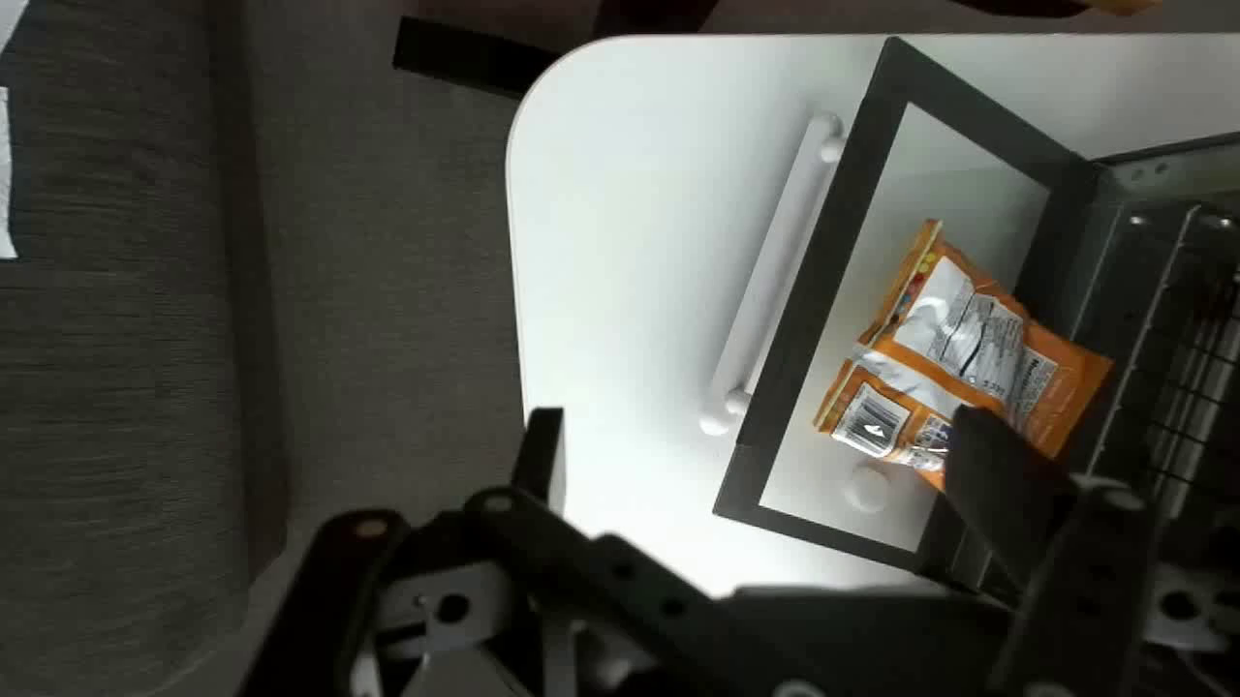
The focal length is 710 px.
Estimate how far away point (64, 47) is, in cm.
69.2
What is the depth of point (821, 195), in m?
0.42
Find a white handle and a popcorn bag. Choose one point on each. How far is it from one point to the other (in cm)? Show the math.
White handle: at (820, 151), depth ≈ 41.3 cm
Popcorn bag: at (953, 349), depth ≈ 38.7 cm
Offset across the image ≈ 13.3 cm
Depth offset = 41.3 - 38.7 = 2.6 cm
Total distance = √(offset across the image² + depth offset²) = √(13.3² + 2.6²) = 13.6 cm
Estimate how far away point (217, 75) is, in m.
1.05
